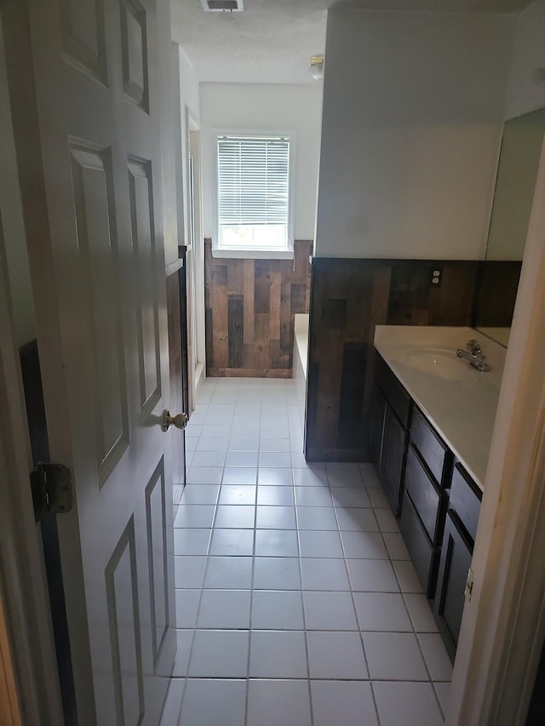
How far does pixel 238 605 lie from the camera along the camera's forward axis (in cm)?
209

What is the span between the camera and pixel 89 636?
944 millimetres

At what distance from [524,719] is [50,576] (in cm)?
105

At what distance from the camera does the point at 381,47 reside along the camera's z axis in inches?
103

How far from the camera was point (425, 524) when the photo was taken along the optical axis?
6.84ft

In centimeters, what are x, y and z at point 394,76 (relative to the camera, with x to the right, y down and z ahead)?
(63, -149, 265)

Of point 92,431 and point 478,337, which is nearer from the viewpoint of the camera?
point 92,431

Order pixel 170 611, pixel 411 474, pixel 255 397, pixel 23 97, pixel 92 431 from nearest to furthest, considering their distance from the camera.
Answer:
pixel 23 97 < pixel 92 431 < pixel 170 611 < pixel 411 474 < pixel 255 397

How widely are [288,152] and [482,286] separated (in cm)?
220

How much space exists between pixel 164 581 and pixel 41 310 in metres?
1.13

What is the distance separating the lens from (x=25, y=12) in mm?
652

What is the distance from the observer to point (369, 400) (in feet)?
10.3

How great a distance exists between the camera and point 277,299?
4.57 metres

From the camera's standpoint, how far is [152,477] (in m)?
1.41

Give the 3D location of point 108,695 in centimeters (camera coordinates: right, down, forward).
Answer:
(-34, 69, 106)

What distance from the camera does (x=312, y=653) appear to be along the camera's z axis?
6.17 feet

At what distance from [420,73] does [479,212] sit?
0.79 metres

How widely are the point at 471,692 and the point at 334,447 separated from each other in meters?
2.07

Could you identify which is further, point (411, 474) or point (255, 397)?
point (255, 397)

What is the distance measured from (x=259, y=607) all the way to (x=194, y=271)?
2939 millimetres

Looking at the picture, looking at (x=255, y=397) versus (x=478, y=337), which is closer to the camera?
(x=478, y=337)

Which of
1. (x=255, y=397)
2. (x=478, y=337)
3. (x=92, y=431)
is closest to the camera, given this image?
(x=92, y=431)

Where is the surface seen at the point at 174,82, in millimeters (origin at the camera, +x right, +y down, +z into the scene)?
(-591, -1689, 3068)
